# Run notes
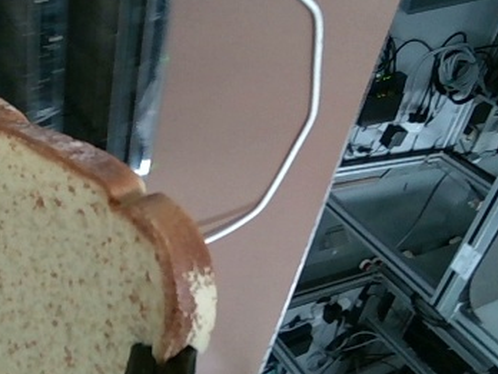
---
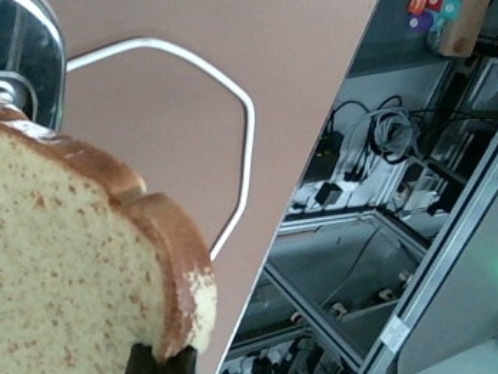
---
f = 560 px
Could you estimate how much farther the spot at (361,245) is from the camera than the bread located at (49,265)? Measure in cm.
242.0 cm

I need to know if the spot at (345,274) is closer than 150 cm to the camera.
no

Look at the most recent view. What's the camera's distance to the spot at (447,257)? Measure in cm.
123.5 cm

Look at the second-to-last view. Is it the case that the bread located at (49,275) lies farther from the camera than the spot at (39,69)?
no

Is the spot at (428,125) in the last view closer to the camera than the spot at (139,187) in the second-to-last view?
no

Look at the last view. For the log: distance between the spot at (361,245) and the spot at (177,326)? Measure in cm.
251.1 cm

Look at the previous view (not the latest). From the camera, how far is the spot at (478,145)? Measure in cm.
238.8 cm

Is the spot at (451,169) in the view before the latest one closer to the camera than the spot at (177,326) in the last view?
no

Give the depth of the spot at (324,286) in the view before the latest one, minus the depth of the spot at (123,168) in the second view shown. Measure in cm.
224.8 cm

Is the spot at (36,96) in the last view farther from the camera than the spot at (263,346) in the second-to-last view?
no

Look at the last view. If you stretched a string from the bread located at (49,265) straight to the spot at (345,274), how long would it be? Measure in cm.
257.9 cm

